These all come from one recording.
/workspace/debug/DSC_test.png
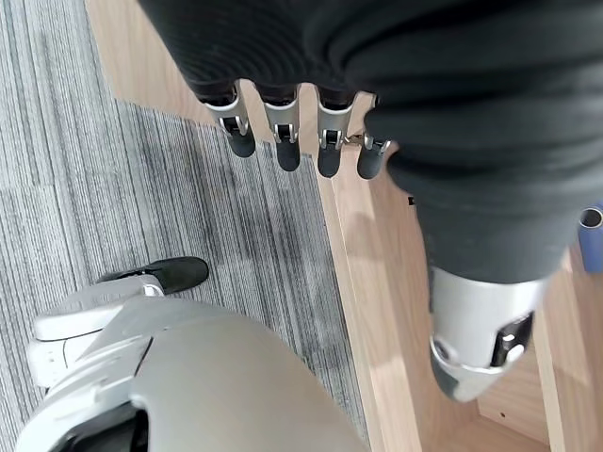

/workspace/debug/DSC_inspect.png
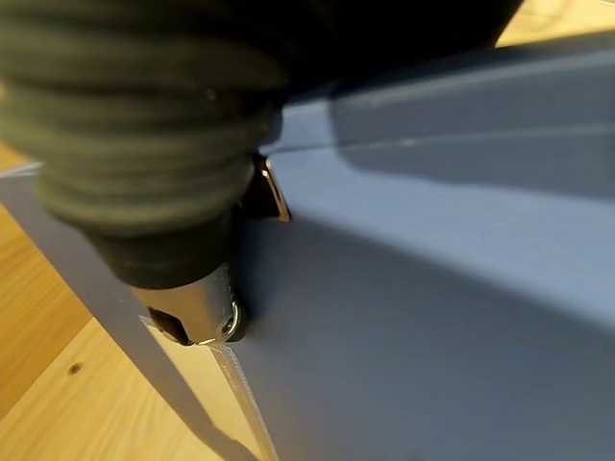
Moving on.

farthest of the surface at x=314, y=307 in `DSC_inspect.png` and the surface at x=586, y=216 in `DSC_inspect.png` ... the surface at x=314, y=307 in `DSC_inspect.png`
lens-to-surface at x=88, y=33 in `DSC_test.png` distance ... 528 mm
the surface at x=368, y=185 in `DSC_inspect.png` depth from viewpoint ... 64 mm
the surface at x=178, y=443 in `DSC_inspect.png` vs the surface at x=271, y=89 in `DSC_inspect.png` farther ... the surface at x=178, y=443 in `DSC_inspect.png`
